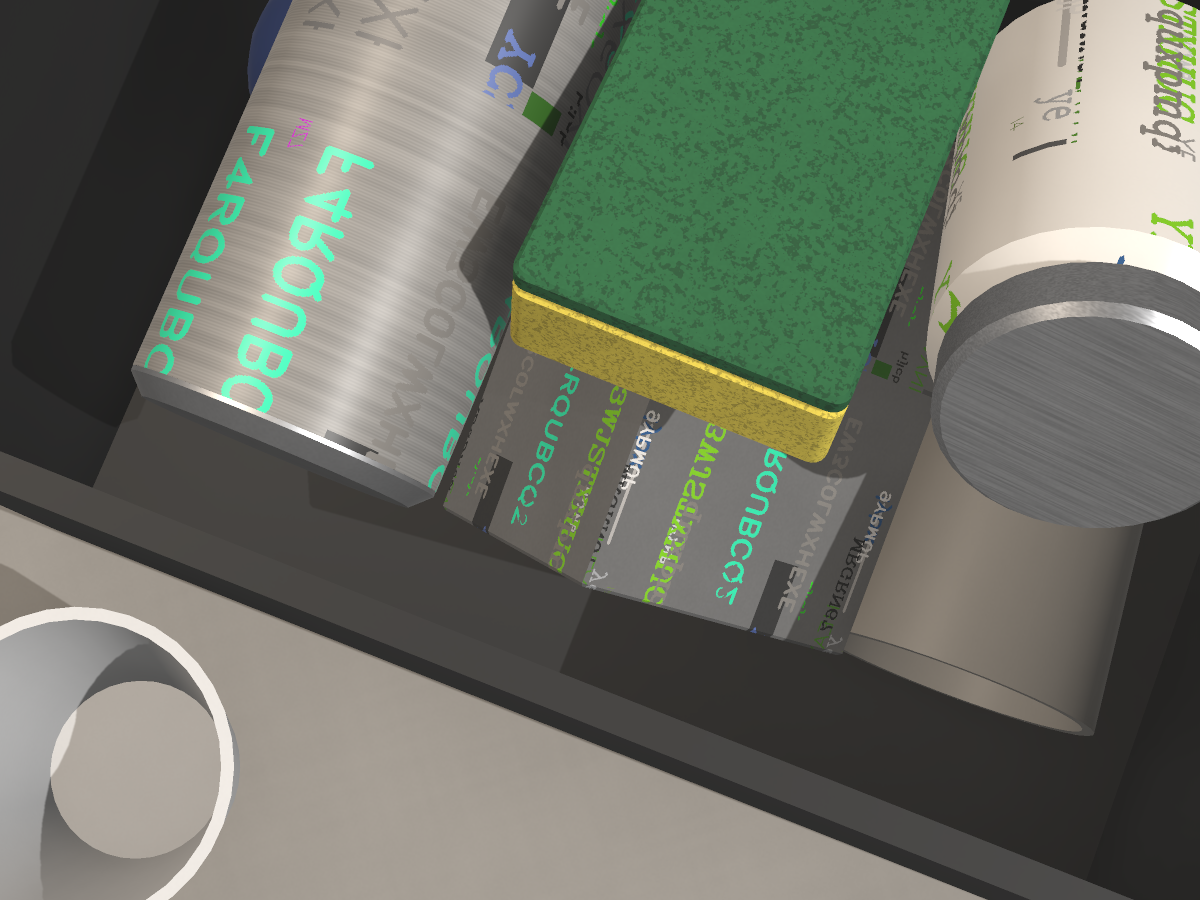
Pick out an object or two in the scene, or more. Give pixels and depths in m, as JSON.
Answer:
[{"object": "jar", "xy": [1076, 268], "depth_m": 0.371}]

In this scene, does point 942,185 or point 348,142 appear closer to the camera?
point 348,142

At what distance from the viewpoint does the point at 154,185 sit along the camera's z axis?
19.70 inches

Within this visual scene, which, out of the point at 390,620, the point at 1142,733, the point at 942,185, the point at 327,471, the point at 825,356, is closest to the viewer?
the point at 390,620

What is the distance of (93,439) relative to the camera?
1.742ft

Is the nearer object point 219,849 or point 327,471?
point 327,471

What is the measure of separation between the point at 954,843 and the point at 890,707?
0.220 meters

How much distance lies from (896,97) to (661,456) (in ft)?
0.316

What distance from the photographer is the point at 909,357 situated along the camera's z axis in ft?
1.547

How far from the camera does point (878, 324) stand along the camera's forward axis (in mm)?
371

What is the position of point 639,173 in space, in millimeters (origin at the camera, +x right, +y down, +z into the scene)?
(7, -52, 379)

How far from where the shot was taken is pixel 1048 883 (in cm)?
32.0

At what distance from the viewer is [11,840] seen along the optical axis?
1.629 ft

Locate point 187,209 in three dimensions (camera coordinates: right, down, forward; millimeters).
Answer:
(-110, -64, 535)

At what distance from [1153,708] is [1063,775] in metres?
0.030

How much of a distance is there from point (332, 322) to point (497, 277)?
0.121ft

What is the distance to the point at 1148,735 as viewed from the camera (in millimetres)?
527

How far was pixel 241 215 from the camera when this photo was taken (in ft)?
1.262
